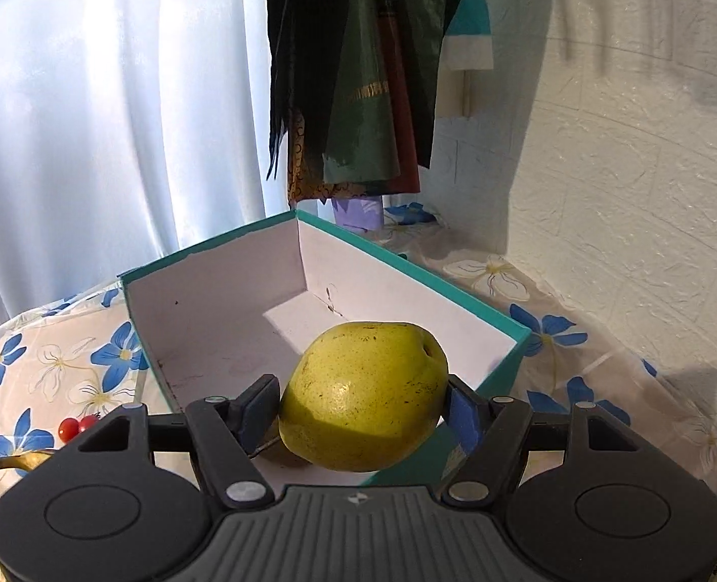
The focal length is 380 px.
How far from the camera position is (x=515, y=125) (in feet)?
1.336

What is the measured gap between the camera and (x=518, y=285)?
45.2cm

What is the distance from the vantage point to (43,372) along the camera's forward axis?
1.118ft

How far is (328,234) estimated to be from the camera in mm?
383

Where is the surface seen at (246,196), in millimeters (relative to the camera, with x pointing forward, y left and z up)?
(578, 180, 152)

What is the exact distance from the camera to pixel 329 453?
109mm

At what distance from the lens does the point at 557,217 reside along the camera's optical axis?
0.399 meters

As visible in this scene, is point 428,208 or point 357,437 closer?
point 357,437

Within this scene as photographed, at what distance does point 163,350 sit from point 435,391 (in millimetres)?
346

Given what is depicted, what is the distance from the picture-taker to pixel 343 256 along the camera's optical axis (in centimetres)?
37.6

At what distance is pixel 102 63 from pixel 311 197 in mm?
375

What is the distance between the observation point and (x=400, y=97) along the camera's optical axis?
0.310 m

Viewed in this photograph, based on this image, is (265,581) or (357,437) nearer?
(265,581)

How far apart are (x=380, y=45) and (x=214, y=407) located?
30.6cm

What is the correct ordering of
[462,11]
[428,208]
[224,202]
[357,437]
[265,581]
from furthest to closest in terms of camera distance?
[428,208]
[224,202]
[462,11]
[357,437]
[265,581]

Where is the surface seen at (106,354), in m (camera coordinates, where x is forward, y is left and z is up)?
(0.369, 0.296, -0.075)

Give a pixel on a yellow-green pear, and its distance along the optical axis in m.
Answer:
(364, 398), 0.106 m

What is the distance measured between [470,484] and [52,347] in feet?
1.768
